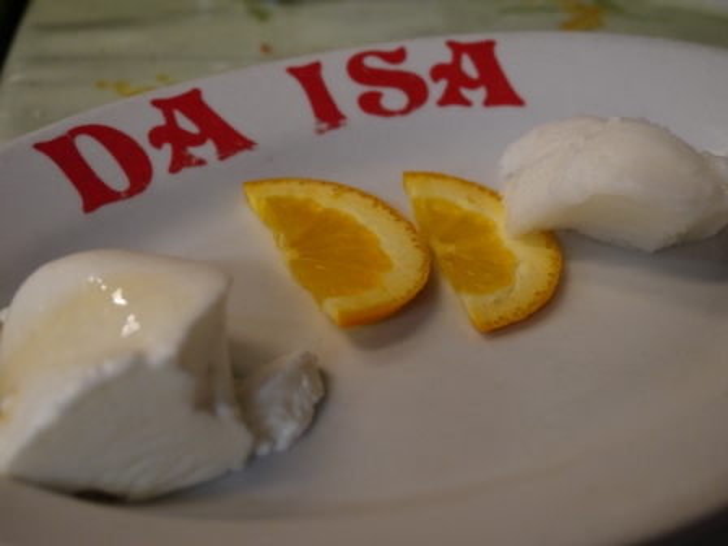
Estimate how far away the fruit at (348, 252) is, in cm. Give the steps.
Opposite edges: (282, 178), (374, 321)
True size ≈ 5.2 cm
Size in the image = √((374 − 282)² + (321 − 178)²) = 170 px
Focal length ≈ 1090 px
Distance = focal length × true size / size in the image = 1090 × 5.2 / 170 = 33.3 cm
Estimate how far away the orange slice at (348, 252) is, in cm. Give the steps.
Opposite edges: (286, 178), (375, 321)
True size ≈ 5.1 cm
Size in the image = √((375 − 286)² + (321 − 178)²) = 168 px
Distance = focal length × true size / size in the image = 1090 × 5.1 / 168 = 33.1 cm
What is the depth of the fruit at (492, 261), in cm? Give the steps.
Opposite edges: (409, 171), (503, 327)
True size ≈ 5.6 cm
Size in the image = √((503 − 409)² + (327 − 171)²) = 182 px
Distance = focal length × true size / size in the image = 1090 × 5.6 / 182 = 33.5 cm
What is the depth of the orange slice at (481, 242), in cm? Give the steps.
Opposite edges: (426, 172), (518, 322)
True size ≈ 5.4 cm
Size in the image = √((518 − 426)² + (322 − 172)²) = 176 px
Distance = focal length × true size / size in the image = 1090 × 5.4 / 176 = 33.4 cm
